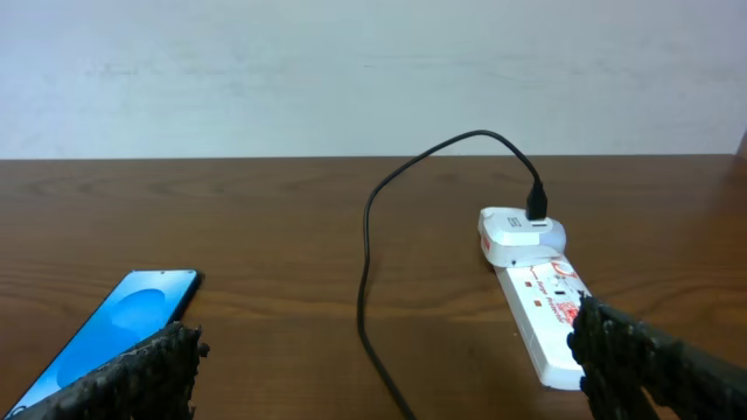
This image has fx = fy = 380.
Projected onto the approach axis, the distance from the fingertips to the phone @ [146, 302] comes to 19.8 cm.
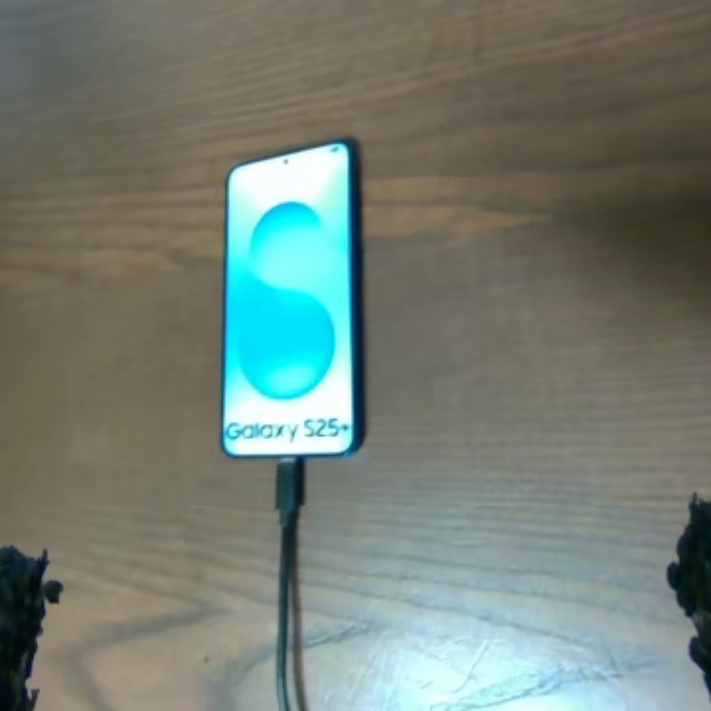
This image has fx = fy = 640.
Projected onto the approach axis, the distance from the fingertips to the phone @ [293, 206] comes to 25.9 cm.
